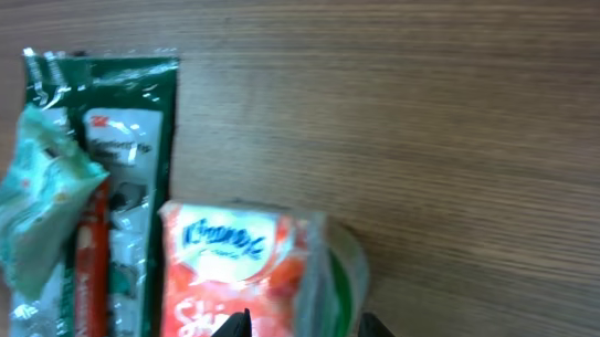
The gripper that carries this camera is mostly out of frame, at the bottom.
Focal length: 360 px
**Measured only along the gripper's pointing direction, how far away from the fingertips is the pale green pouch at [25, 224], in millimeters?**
122 mm ahead.

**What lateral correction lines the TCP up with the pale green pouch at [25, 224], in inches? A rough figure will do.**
That's 7 in to the left.

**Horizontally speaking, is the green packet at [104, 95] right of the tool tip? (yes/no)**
no

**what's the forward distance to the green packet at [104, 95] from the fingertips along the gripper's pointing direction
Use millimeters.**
Approx. 198 mm.

